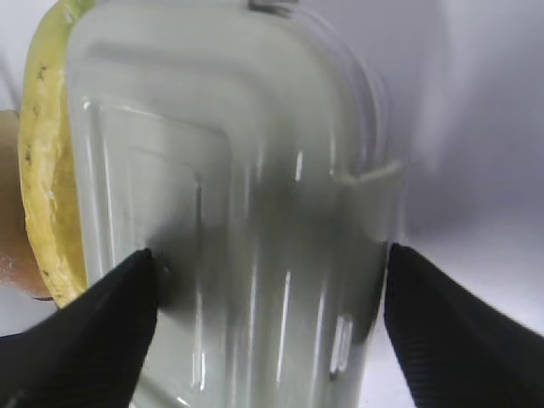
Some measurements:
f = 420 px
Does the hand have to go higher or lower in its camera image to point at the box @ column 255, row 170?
Up

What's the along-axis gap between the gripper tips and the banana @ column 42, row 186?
Around 3.9 in

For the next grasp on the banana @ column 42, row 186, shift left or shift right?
Left

